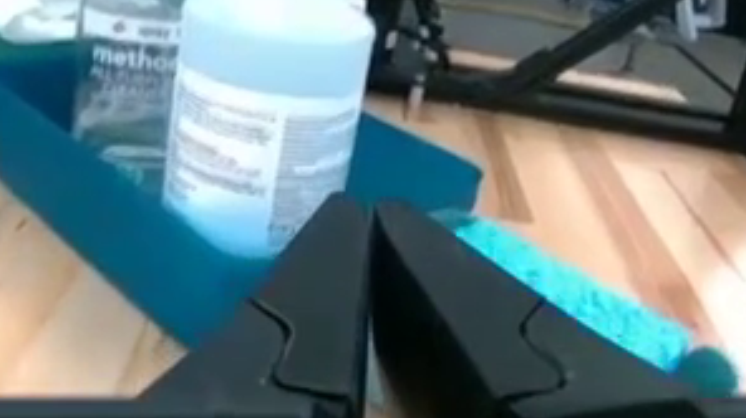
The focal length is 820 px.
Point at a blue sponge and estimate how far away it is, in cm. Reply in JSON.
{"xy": [656, 333], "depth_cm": 32.5}
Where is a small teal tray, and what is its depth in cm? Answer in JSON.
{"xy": [185, 283], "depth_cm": 36.7}
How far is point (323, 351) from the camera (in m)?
0.06
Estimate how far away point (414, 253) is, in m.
0.09
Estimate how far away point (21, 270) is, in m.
0.42
